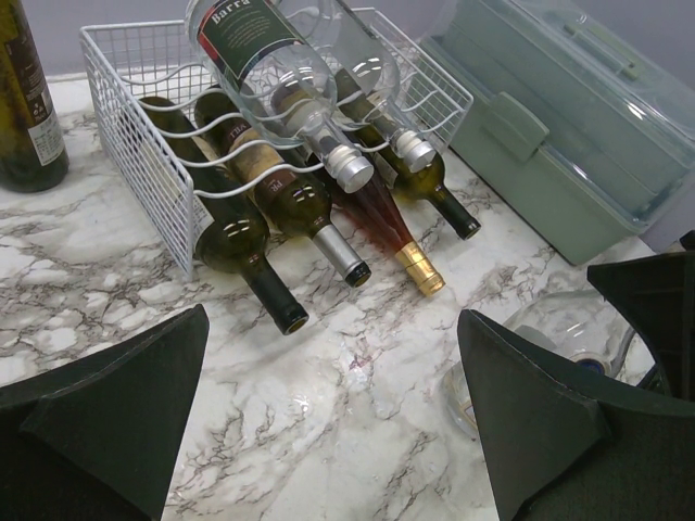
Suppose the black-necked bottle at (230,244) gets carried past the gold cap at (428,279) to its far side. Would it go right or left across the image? Right
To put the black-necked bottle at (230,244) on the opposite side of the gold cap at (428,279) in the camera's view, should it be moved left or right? Right
